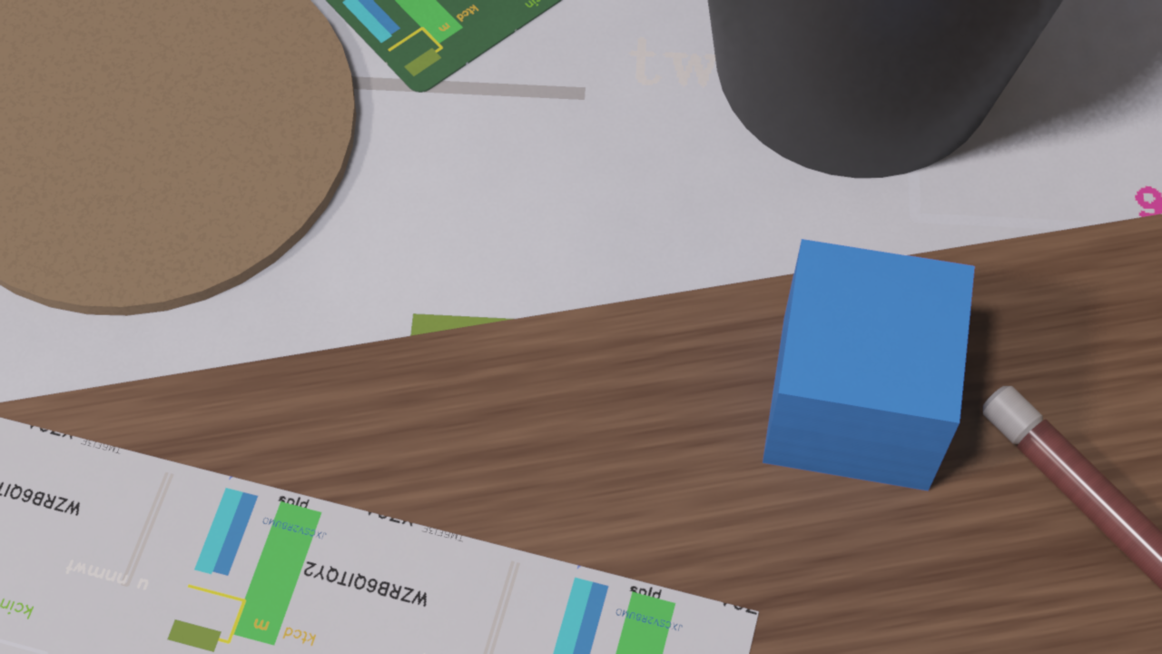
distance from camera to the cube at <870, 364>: 33 cm
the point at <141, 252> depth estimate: 37 cm
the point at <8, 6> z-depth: 40 cm
